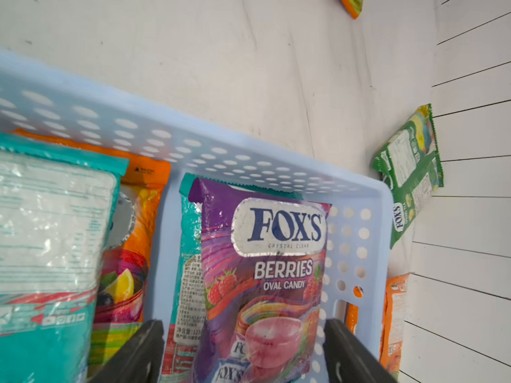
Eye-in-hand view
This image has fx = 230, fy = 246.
With respect to the fingers, the orange bag at 128,253 is located on the left.
The gripper's remaining advance to be level with the orange bag at 128,253 is 5.1cm.
